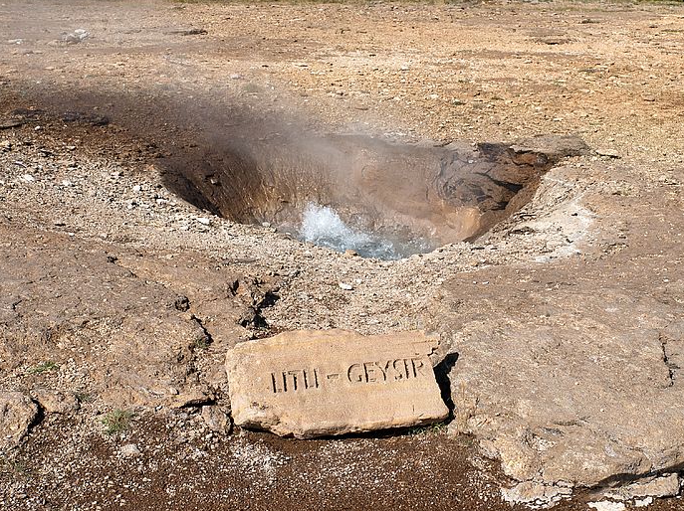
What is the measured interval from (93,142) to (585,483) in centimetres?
579

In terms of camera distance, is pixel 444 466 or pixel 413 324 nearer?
pixel 444 466

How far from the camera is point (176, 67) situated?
10.5 metres

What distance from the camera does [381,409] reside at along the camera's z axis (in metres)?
3.80

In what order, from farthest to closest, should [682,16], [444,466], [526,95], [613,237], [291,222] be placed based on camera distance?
[682,16] > [526,95] > [291,222] > [613,237] > [444,466]

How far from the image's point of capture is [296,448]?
3709mm

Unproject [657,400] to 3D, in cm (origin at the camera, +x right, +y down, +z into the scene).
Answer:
(156, 72, 387)

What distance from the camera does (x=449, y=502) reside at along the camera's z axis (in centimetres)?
343

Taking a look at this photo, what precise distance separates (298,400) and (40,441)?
120cm

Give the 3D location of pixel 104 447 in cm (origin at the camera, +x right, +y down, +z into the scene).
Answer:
(-110, 89, 364)

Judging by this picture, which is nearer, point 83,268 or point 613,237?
point 83,268

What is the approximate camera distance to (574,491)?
3.44 metres

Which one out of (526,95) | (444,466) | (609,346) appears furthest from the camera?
(526,95)

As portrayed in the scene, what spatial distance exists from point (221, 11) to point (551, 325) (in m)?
12.5

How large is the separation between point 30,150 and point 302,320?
376cm

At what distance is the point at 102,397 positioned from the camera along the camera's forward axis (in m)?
3.90

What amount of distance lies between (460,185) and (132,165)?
3.08 meters

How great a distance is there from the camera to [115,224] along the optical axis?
227 inches

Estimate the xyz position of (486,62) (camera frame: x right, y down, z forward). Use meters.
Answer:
(2.01, -2.69, 11.01)

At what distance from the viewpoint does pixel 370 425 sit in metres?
3.74

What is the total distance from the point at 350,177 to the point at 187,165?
66.0 inches

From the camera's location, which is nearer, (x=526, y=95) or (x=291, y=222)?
(x=291, y=222)

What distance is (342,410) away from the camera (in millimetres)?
3788
